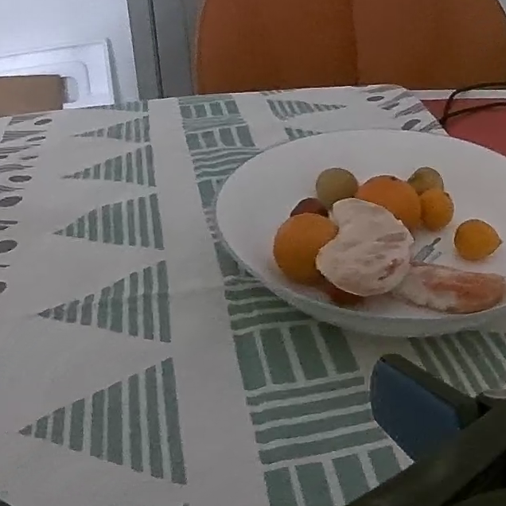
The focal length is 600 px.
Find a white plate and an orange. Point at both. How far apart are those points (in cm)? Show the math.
White plate: pixel (489, 186), depth ~ 34.4 cm
Orange: pixel (388, 193), depth ~ 33.0 cm
Offset in the image plane ~ 7.8 cm
Depth offset = 34.4 - 33.0 = 1.4 cm
Distance = sqrt(offset in the image plane**2 + depth offset**2) = sqrt(7.8**2 + 1.4**2) = 7.9 cm
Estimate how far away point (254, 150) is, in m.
0.474
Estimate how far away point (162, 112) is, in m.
0.577
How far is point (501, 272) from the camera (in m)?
0.291
